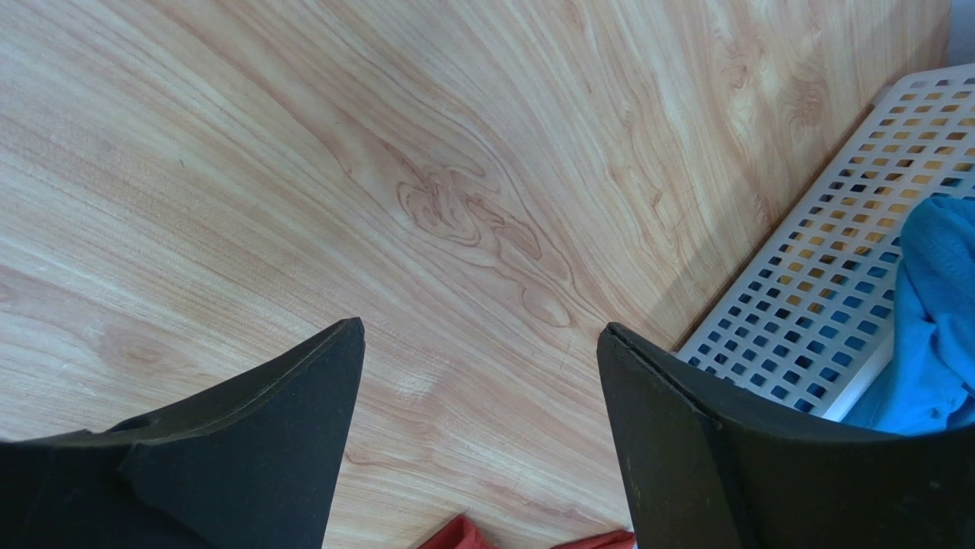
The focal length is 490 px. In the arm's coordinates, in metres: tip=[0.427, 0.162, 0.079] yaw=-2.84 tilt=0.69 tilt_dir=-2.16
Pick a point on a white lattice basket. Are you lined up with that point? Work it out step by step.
White lattice basket: at (794, 336)
Spot straight below the gripper: (398, 259)
Gap right in the image: about 0.208 m
Gap up in the image: about -0.077 m
Image right, in the arm's axes = (cos(yaw), sin(yaw)) = (cos(-2.84), sin(-2.84)) = (-0.955, -0.297)
Image up, in the arm's axes = (-sin(yaw), cos(yaw)) = (0.297, -0.955)
Move = gap right * image right + gap up * image up = 0.208 * (-0.955, -0.297) + (-0.077) * (0.297, -0.955) = (-0.222, 0.012) m
Target = tip + move = (0.427, 0.162) + (-0.222, 0.012) = (0.205, 0.174) m
Distance to move = sqrt((-0.222)^2 + 0.012^2) = 0.222 m
Lined up (within 0.02 m)? 0.222 >= 0.02, so no
